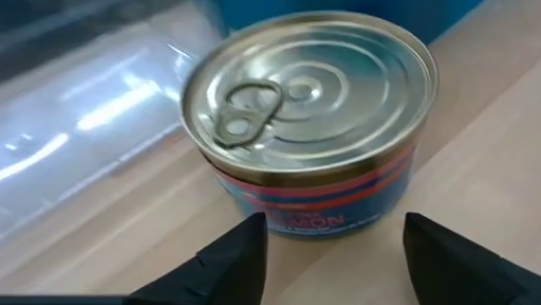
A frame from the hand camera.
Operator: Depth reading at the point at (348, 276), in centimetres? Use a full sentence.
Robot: The point at (348, 276) has a depth from the camera of 11.0 centimetres.
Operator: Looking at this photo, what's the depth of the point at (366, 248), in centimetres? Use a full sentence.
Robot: The photo places the point at (366, 248) at a depth of 11.6 centimetres.
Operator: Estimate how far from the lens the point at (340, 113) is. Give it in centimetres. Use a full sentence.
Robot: The distance from the camera to the point at (340, 113) is 10.5 centimetres.
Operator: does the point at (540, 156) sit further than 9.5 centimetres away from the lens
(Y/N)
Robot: Y
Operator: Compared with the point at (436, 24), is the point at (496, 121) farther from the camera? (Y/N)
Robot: N
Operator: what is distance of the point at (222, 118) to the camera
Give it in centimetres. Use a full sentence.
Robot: From the lens, the point at (222, 118) is about 11.2 centimetres away.
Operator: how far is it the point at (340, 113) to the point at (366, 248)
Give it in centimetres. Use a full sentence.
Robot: A string stretched from the point at (340, 113) to the point at (366, 248) would measure 4.8 centimetres.
